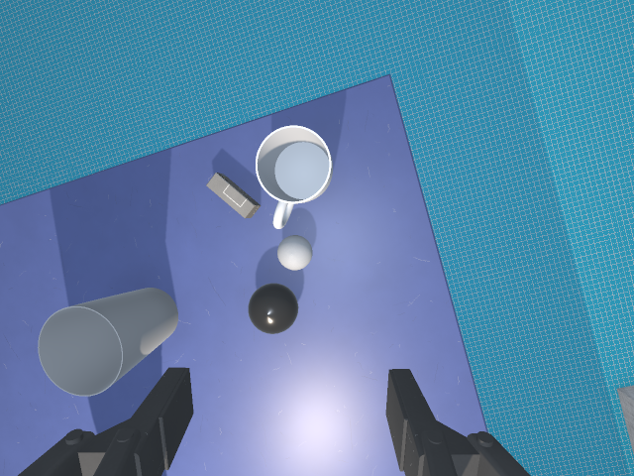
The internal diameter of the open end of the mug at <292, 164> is 7.3 cm.
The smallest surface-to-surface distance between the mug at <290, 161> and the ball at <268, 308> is 6.3 cm.
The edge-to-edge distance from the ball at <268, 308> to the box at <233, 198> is 7.8 cm.
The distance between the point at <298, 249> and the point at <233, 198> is 9.5 cm.
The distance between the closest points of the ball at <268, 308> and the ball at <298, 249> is 1.9 cm.
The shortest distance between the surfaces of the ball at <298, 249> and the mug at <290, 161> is 1.3 cm.
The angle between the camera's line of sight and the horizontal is 82°.
